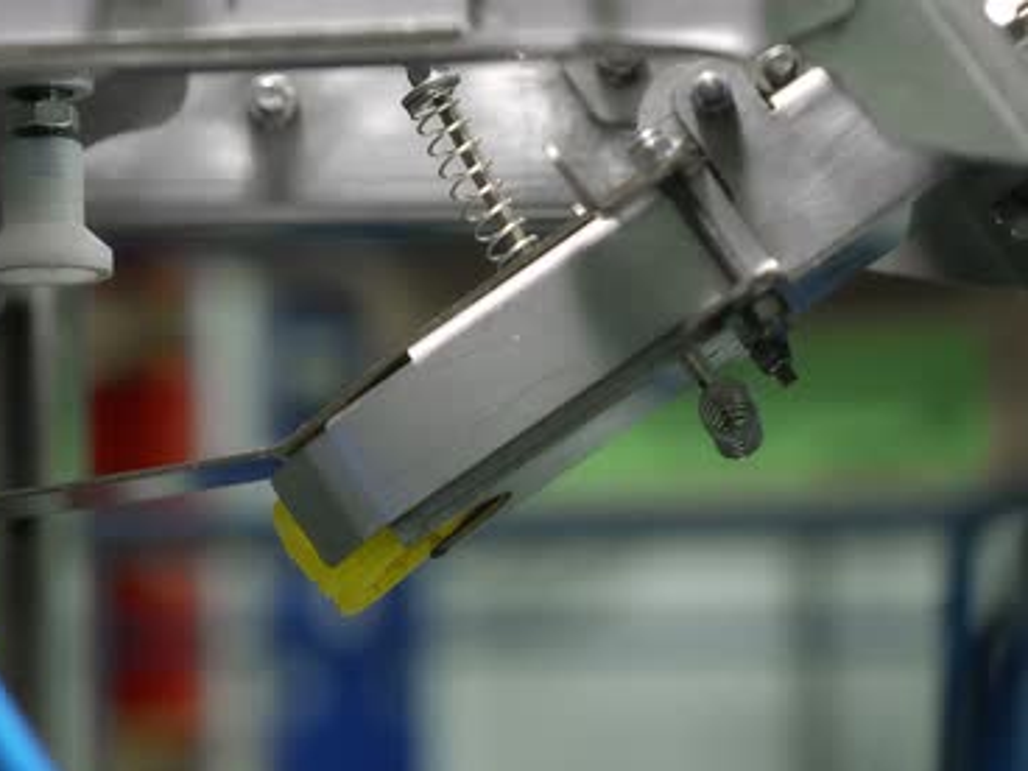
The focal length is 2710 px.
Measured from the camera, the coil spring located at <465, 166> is 67 centimetres away.
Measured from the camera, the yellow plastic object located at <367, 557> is 64 centimetres away.
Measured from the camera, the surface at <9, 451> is 90 centimetres away.
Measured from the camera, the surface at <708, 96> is 61 centimetres away.
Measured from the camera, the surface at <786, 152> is 61 centimetres away.
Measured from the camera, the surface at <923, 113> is 59 centimetres away.
